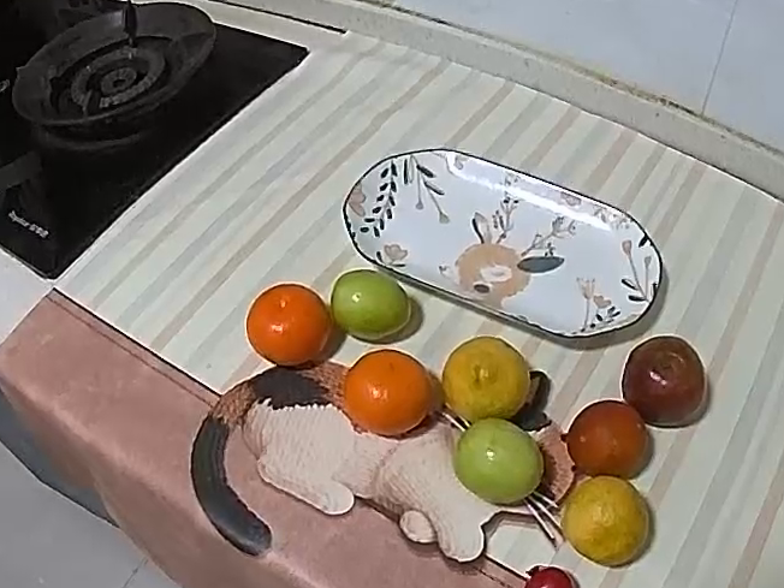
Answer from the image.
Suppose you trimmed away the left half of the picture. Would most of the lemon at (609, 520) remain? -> yes
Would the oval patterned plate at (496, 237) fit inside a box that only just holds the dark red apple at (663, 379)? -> no
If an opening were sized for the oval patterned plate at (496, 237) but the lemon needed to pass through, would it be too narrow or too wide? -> too wide
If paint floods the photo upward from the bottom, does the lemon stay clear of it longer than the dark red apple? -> no
